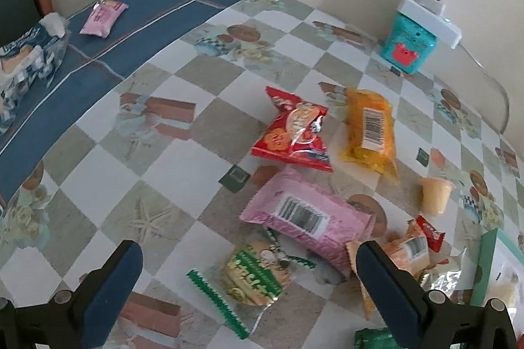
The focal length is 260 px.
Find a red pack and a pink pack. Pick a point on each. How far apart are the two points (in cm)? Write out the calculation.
Red pack: pixel (291, 140), depth ≈ 21.8 cm
Pink pack: pixel (291, 206), depth ≈ 18.7 cm
Offset across the image ≈ 5.3 cm
Depth offset = 21.8 - 18.7 = 3.1 cm
Distance = √(offset across the image² + depth offset²) = √(5.3² + 3.1²) = 6.1 cm
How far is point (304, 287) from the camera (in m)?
0.194
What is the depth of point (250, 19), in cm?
36.4
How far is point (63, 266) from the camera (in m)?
0.172
